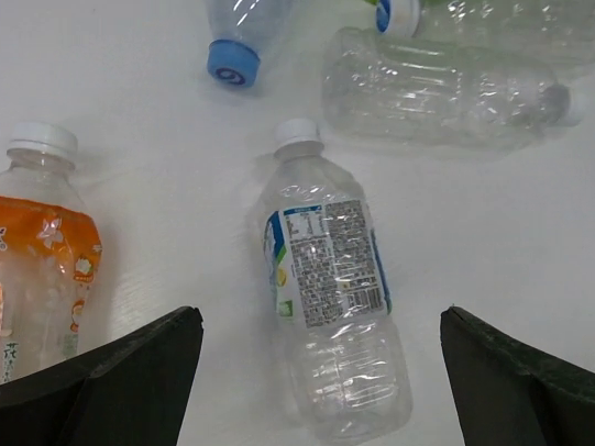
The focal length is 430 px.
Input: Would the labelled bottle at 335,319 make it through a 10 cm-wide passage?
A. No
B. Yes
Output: B
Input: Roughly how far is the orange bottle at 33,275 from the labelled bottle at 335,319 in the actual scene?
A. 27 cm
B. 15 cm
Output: B
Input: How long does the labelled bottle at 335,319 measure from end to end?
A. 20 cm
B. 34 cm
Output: A
